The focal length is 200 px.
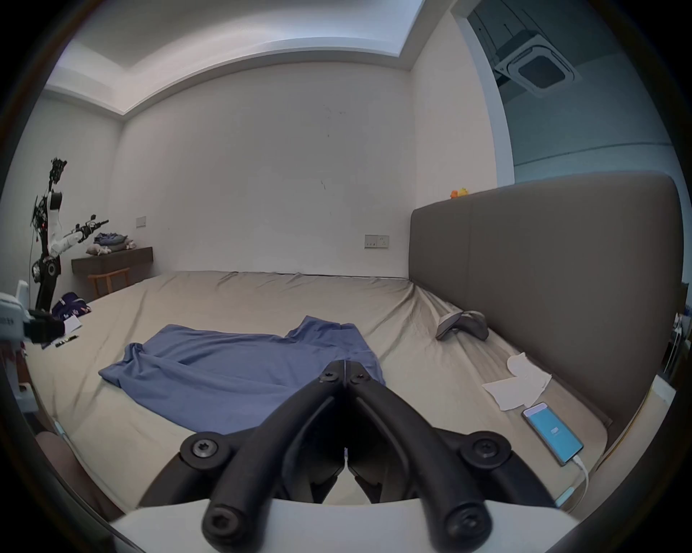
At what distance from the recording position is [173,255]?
52.42 inches

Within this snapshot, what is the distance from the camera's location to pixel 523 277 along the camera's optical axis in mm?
433

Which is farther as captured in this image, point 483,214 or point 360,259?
point 360,259

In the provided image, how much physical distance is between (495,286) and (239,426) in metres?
0.762

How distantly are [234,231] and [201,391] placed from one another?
4.246 feet

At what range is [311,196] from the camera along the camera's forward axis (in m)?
1.328

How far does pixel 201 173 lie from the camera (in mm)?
1216

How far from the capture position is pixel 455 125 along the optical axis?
761 mm

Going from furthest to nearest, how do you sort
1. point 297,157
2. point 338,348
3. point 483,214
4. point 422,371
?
1. point 297,157
2. point 483,214
3. point 338,348
4. point 422,371

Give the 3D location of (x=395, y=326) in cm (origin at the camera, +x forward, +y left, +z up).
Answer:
(65.4, -16.3, -16.4)

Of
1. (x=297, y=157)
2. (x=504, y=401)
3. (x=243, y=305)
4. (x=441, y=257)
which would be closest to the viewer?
(x=504, y=401)

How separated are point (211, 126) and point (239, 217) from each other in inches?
34.76

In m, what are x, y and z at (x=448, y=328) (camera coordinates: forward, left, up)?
(0.540, -0.299, -0.151)

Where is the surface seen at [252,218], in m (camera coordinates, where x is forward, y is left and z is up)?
(1.330, 0.672, 0.419)

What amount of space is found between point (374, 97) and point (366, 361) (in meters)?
1.765

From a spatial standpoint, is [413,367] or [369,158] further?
[369,158]

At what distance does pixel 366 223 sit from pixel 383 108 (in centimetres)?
95.0

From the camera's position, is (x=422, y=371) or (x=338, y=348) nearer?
(x=422, y=371)

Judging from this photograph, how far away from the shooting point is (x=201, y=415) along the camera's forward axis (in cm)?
24.7

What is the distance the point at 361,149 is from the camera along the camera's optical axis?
1.274 metres

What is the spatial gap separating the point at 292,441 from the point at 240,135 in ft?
5.853

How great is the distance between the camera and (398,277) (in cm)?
147.5

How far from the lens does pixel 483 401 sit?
29.2cm
